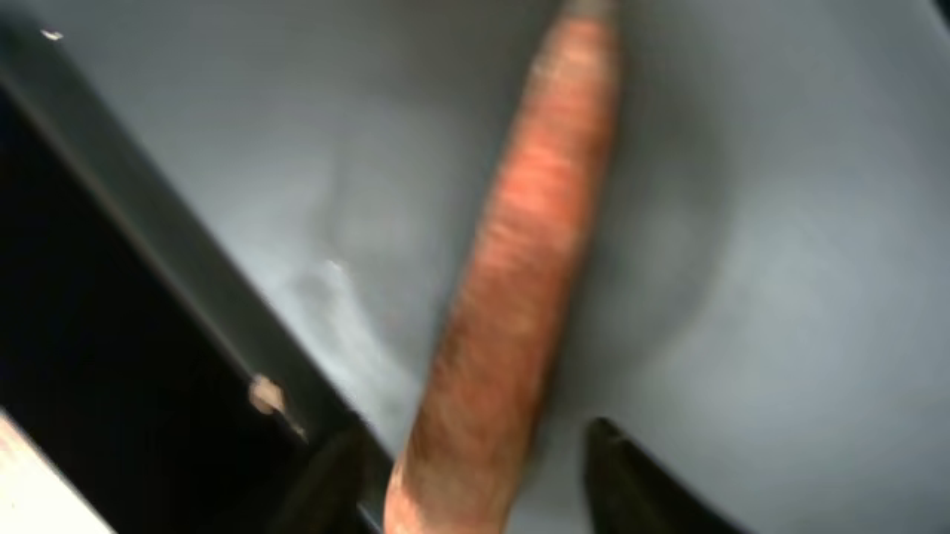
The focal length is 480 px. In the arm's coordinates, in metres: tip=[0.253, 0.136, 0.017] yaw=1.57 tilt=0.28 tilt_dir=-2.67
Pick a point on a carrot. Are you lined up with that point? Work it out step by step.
Carrot: at (456, 473)
Going straight down, the gripper lands at: (471, 439)
Gap right in the image ≈ -0.002 m
Gap up in the image ≈ -0.007 m
Image right, in the arm's axes = (cos(yaw), sin(yaw)) = (cos(1.57), sin(1.57)) = (0.001, 1.000)
Image up, in the arm's axes = (-sin(yaw), cos(yaw)) = (-1.000, 0.001)
Move = gap right × image right + gap up × image up = -0.002 × (0.001, 1.000) + (-0.007) × (-1.000, 0.001) = (0.007, -0.002) m
Goal = tip + move = (0.253, 0.136) + (0.007, -0.002) = (0.260, 0.134) m
Length of the move = √(0.007² + (-0.002)²) = 0.007 m
Lined up (within 0.02 m)? 0.007 < 0.02, so yes
